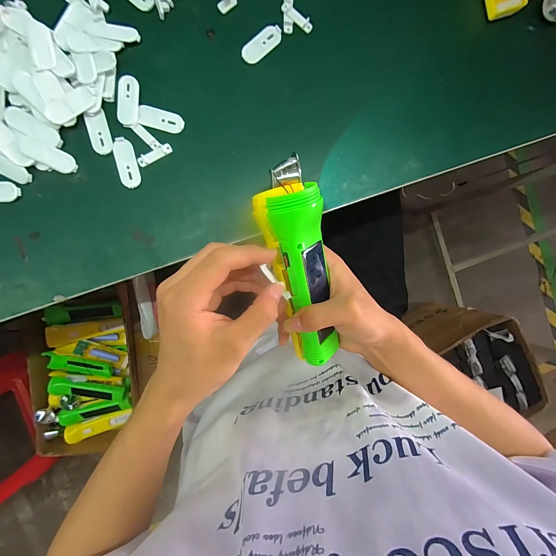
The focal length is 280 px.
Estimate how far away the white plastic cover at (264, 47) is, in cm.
30.1
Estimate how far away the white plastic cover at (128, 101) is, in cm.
28.6
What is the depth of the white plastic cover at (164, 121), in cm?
29.1
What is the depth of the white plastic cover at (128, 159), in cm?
29.1
